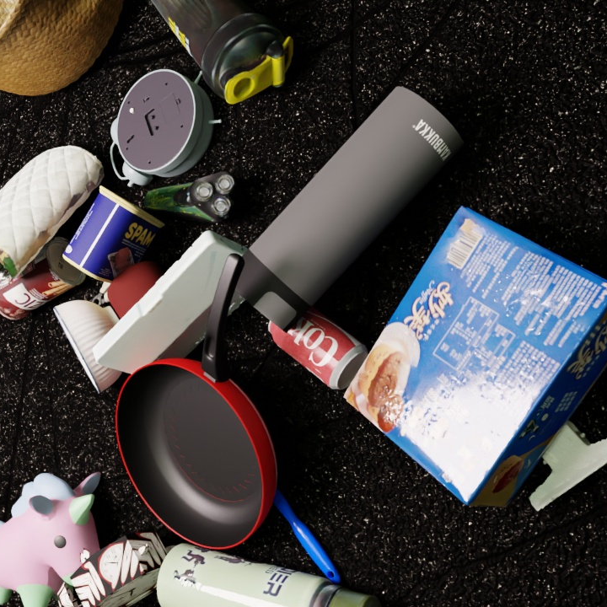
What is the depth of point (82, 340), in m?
0.912
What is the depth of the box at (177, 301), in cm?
82.7
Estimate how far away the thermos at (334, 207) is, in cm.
73.0
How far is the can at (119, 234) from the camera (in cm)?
90.7
